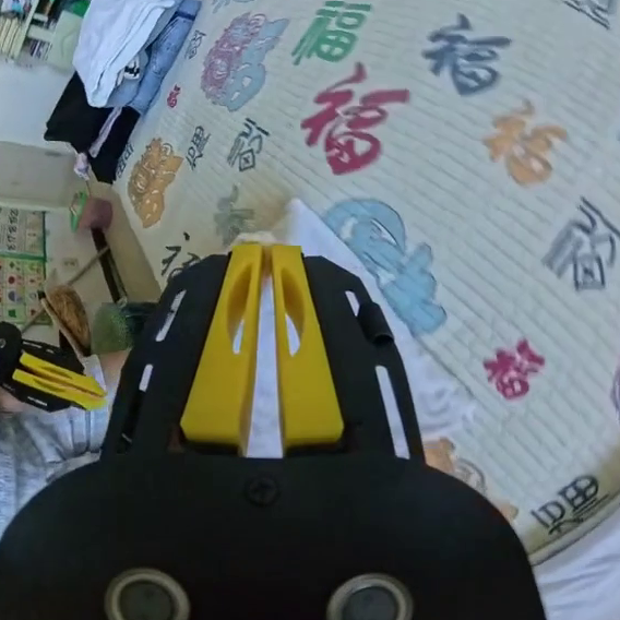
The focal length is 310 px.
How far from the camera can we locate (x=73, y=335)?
906 mm

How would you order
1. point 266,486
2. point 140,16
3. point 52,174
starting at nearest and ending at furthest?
point 266,486
point 140,16
point 52,174

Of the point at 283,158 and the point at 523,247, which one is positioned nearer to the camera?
the point at 523,247

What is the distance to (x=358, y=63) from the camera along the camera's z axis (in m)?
0.24

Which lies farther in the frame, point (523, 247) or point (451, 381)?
point (451, 381)

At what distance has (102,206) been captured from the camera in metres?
1.54

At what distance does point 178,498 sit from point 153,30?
2.013 feet

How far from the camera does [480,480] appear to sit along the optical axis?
0.760 feet

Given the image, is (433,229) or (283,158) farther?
(283,158)

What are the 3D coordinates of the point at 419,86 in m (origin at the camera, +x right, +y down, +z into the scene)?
(0.104, -0.189, 0.216)

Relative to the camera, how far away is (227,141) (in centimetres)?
35.7

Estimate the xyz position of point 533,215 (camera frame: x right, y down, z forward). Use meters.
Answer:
(0.169, -0.061, 0.190)

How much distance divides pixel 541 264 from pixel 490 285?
0.141 ft

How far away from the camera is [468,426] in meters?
0.24

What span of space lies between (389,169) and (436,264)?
0.301 feet

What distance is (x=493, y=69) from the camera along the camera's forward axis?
17.8cm

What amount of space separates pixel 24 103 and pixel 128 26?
89.63 inches

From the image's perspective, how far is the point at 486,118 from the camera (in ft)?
0.63

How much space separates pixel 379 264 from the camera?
267 mm

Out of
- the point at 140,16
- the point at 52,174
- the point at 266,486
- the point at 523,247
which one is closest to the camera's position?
the point at 266,486

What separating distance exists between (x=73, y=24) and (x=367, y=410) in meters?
2.33

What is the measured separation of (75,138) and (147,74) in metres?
0.22

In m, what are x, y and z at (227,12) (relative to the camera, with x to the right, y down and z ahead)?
(-0.122, -0.484, 0.336)
